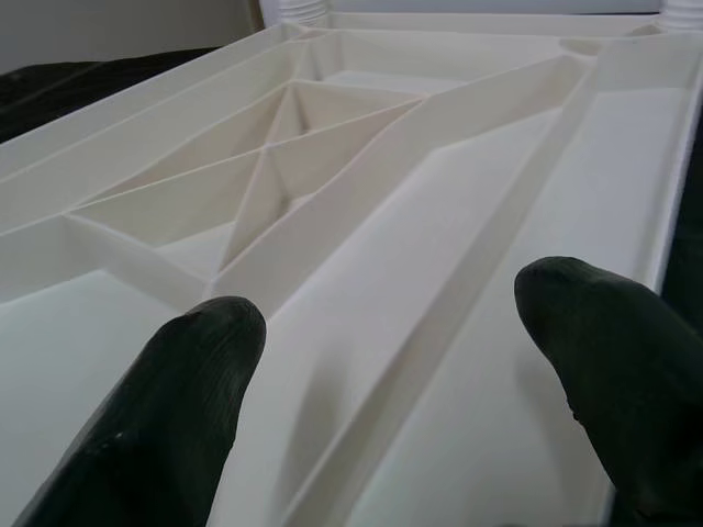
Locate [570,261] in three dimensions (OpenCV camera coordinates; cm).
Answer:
(4.6, 0.1, 9.2)

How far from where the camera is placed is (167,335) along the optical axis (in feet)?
0.238

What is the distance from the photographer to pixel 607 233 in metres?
0.170

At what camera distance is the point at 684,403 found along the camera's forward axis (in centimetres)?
6.3

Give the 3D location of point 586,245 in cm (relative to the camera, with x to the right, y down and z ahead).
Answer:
(8.8, -0.5, 16.7)

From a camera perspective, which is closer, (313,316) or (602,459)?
(602,459)

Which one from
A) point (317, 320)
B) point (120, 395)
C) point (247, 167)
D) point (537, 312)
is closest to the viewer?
point (120, 395)

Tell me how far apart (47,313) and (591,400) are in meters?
0.190

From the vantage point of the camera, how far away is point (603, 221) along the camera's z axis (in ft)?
0.578

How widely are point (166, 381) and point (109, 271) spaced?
147mm

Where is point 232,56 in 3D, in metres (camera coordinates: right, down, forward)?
(-0.087, -0.146, 0.321)

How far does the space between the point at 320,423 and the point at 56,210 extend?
17.8 cm

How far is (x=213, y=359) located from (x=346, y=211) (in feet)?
0.445

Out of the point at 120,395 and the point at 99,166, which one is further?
the point at 99,166

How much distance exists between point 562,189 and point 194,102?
0.224m

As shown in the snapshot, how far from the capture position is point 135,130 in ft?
0.837

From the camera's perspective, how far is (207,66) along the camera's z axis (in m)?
0.305

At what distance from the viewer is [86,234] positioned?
0.187 meters

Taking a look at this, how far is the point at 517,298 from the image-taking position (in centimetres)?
10.2

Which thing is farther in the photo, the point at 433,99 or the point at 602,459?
the point at 433,99

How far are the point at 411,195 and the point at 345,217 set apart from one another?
3.8cm

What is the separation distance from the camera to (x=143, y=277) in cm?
17.6

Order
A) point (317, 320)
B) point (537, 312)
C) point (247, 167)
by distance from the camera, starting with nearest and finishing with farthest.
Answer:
1. point (537, 312)
2. point (317, 320)
3. point (247, 167)
